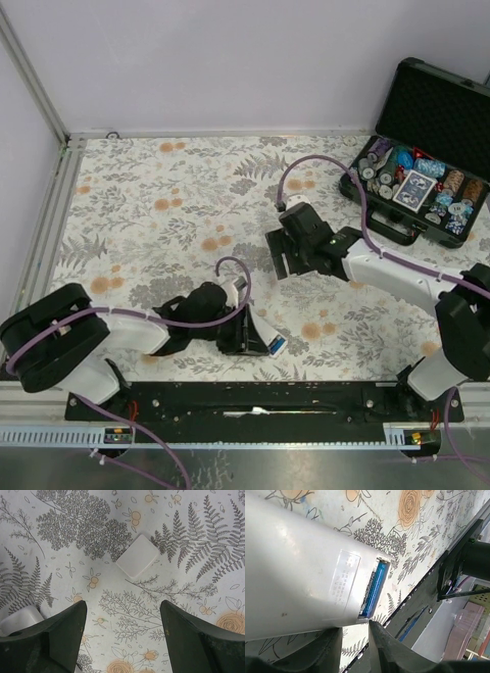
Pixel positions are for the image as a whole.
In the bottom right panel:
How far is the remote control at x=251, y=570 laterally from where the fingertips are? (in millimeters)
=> Approximately 35 millimeters left.
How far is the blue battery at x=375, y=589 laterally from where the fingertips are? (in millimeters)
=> Approximately 15 millimeters right.
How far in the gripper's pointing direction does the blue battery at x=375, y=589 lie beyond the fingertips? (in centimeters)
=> Estimated 2.1 centimeters.
